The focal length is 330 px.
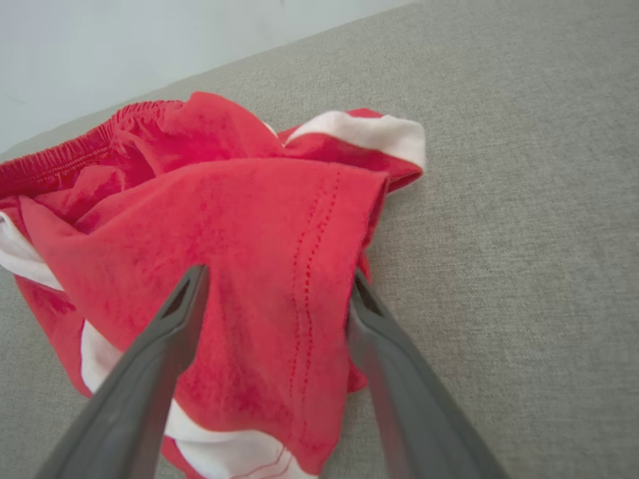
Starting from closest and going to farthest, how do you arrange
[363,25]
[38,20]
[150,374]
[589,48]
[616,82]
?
[150,374]
[616,82]
[589,48]
[363,25]
[38,20]

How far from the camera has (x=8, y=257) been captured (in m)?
0.159

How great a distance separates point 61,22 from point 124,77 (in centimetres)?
12.0

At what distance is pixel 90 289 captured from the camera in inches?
5.31

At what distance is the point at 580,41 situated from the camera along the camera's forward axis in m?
0.208

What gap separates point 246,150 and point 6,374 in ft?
0.682

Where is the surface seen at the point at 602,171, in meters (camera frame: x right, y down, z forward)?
(0.122, -0.029, 0.150)

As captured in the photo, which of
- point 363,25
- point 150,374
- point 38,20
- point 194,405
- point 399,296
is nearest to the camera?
point 150,374

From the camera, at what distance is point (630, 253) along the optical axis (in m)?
0.128

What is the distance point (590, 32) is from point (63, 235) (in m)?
0.326

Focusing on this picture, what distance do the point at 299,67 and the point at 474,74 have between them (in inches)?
5.71

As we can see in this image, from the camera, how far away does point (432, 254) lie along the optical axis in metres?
0.147

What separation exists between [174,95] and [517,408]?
38.4 centimetres

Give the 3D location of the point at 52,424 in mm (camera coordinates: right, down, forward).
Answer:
(-143, 99, 147)

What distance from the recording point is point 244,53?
53.3 centimetres

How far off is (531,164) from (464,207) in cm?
3.8

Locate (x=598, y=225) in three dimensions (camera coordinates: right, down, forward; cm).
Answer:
(11.0, -0.6, 13.6)

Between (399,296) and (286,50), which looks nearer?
(399,296)

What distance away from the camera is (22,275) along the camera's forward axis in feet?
0.525

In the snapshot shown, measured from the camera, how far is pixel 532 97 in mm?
187

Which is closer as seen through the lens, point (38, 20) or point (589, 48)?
point (589, 48)

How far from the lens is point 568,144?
16.2 cm
